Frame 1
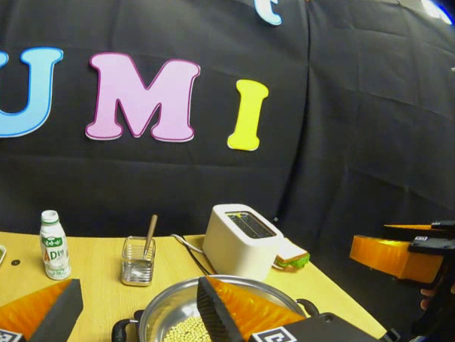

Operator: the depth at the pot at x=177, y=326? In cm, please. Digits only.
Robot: 32.2
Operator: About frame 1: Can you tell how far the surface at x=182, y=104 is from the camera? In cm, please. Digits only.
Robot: 74.7
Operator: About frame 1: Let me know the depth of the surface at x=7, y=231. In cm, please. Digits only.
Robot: 52.4
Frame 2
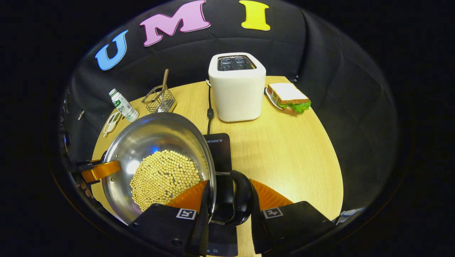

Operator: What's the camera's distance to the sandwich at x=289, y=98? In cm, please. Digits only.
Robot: 27.7
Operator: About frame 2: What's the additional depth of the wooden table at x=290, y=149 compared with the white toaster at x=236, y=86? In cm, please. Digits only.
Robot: 3.4
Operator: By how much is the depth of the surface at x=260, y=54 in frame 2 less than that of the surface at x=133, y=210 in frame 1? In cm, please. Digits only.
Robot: 25.3
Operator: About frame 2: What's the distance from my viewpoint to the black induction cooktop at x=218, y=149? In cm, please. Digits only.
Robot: 22.6
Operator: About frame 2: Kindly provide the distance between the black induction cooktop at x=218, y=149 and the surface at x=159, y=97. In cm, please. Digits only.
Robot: 29.9
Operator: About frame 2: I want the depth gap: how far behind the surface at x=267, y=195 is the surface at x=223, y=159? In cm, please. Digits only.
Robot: 12.2
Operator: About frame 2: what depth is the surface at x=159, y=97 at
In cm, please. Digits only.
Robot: 33.2
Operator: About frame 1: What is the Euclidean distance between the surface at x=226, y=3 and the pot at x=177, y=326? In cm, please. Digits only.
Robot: 111.1
